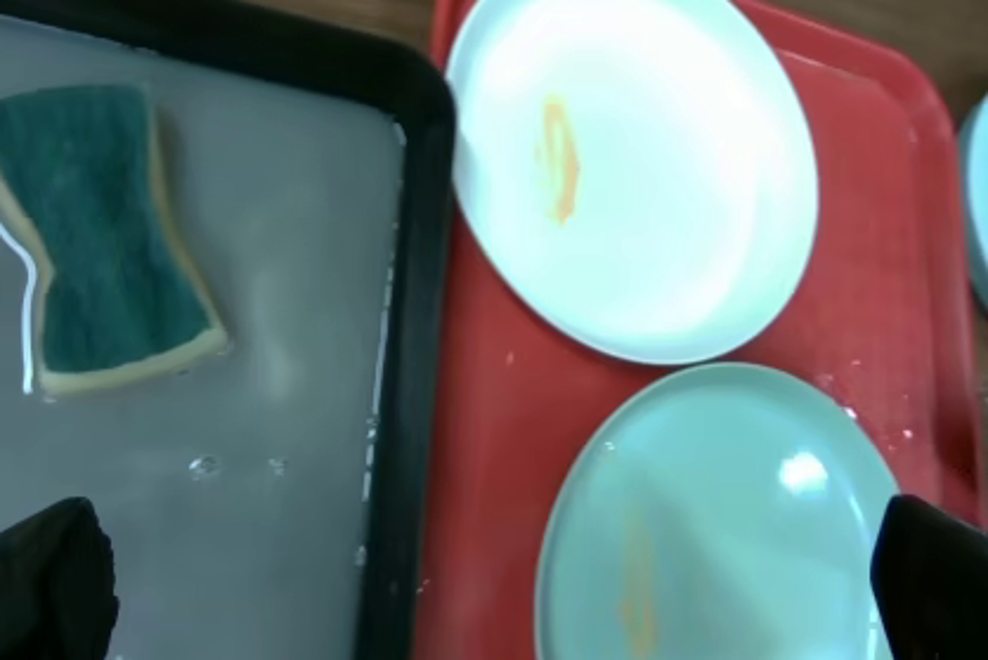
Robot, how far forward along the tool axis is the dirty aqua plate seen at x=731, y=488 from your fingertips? 18.3 centimeters
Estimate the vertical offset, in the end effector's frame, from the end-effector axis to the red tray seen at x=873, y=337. 12.8 centimeters down
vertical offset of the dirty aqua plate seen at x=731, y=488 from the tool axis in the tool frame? 15.8 centimeters down
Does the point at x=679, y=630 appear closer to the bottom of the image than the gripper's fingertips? Yes
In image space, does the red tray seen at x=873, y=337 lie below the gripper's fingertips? No
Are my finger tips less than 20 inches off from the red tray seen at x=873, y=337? Yes
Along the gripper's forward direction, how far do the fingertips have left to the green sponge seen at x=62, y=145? 15.3 centimeters
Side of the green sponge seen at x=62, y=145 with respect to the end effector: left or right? Left
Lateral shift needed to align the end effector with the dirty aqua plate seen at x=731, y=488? 10.3 centimeters right
